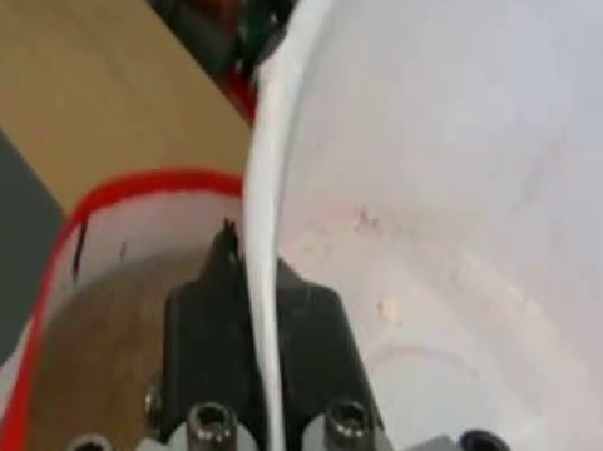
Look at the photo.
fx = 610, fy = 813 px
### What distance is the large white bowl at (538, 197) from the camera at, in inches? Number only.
8.0

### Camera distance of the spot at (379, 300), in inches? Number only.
7.8

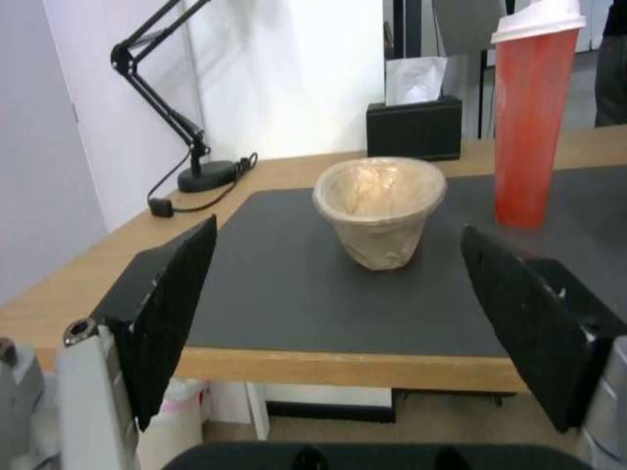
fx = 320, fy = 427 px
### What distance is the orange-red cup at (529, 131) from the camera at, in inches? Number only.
14.2

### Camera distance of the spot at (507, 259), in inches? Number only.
3.9

